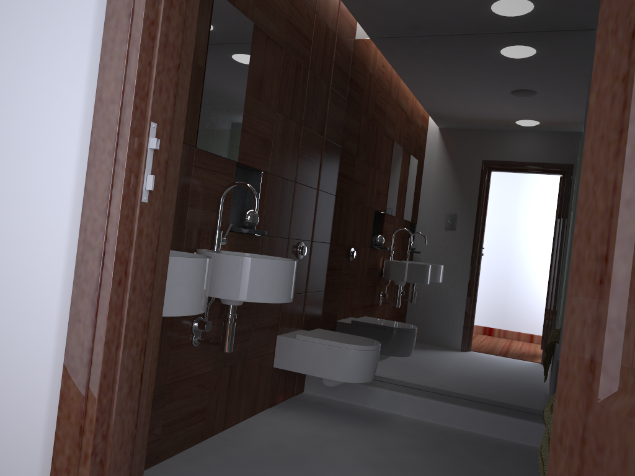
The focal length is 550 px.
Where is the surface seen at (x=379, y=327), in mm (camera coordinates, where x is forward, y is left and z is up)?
(3471, -393, -566)

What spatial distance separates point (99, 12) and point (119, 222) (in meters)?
0.41

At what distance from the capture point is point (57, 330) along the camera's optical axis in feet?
3.31

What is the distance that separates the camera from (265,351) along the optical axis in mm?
2946

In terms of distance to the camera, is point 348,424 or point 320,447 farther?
point 348,424

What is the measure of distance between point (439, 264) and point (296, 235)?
0.91 m

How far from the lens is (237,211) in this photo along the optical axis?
2759mm

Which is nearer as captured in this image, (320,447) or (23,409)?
(23,409)

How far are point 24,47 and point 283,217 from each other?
6.43 feet

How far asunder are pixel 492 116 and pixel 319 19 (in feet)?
3.83

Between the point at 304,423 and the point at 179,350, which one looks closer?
the point at 179,350

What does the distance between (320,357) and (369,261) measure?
32.2 inches

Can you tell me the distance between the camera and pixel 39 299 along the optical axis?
1.03 metres

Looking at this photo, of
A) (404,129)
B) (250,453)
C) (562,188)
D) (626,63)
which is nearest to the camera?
(626,63)

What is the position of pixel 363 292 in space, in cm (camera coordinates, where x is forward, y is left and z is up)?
(353, -30, -35)

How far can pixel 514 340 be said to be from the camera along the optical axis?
3.16 meters

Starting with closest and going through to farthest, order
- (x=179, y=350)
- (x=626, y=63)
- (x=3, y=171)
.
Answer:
(x=626, y=63) → (x=3, y=171) → (x=179, y=350)

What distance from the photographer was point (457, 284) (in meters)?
3.30

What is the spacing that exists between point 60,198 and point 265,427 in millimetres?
2023

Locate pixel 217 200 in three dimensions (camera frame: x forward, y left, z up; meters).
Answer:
(2.38, 0.43, 0.16)

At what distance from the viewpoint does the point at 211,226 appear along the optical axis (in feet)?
7.73

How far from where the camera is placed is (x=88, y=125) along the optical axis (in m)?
1.00

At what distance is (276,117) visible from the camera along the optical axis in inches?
110
